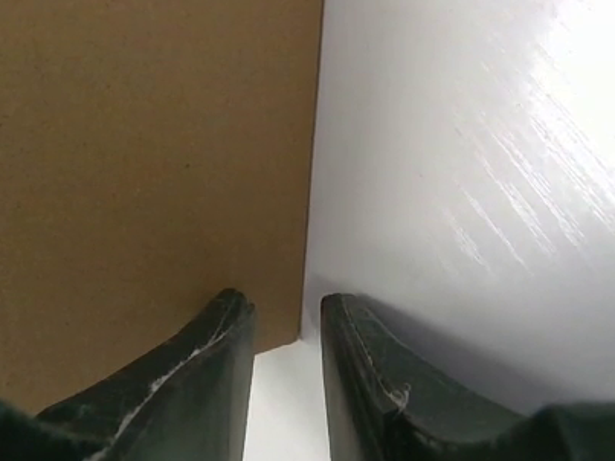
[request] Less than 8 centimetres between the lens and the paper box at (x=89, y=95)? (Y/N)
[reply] N
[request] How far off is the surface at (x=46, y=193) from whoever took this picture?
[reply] 11 centimetres
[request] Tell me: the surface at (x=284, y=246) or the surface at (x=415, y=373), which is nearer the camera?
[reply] The surface at (x=415, y=373)
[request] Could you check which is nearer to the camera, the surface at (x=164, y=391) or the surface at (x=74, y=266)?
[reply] The surface at (x=164, y=391)
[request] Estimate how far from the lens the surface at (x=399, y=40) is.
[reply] 12 centimetres
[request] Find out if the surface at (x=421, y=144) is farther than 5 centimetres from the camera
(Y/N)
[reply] Y
